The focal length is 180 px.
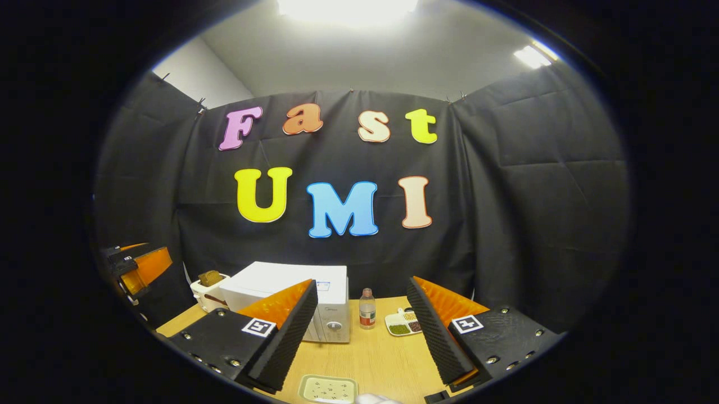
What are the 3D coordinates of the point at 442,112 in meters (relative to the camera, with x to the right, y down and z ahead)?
(0.555, -0.688, 0.983)

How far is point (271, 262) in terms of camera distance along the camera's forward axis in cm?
80.4

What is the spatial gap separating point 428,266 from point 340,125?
3.254 feet

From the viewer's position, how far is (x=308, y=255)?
0.829m

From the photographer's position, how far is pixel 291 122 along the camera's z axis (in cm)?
87.9

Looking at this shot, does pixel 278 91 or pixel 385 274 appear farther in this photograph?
pixel 278 91

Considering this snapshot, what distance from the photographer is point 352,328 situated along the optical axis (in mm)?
520

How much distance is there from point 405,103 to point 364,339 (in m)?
1.393

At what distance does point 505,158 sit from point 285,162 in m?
1.090

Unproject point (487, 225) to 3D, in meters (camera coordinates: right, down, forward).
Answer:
(0.611, 0.124, 0.698)

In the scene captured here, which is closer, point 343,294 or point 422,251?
point 343,294

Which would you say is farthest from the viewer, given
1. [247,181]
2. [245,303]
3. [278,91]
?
[278,91]

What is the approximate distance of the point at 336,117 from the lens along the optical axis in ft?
2.993

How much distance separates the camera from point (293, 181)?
0.854 m

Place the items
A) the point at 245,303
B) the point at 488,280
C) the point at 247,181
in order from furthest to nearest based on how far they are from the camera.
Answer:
the point at 247,181 → the point at 488,280 → the point at 245,303

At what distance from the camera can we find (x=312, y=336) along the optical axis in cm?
41.9

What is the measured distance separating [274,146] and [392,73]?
1.267 metres

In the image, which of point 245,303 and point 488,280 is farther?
point 488,280

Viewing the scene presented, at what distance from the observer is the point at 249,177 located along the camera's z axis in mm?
820

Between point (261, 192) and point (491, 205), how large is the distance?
3.761 ft

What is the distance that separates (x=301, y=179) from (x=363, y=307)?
70.5cm

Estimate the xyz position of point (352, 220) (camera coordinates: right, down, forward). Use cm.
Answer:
(-3.3, 10.2, 86.6)

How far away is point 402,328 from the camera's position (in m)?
0.484
